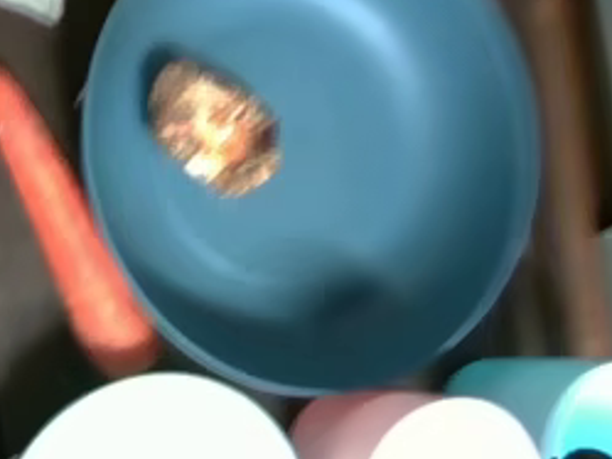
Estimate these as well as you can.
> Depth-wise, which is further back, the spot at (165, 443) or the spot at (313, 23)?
the spot at (313, 23)
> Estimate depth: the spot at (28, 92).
approx. 12.3 inches
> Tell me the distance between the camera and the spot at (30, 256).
approx. 12.3 inches
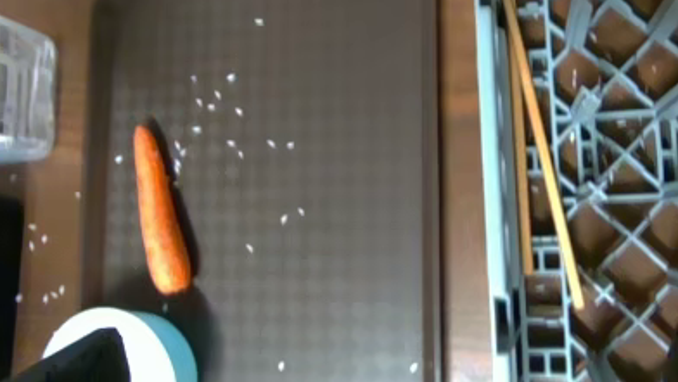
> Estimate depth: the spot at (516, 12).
approx. 14.7 inches
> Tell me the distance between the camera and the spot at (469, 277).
approx. 15.4 inches
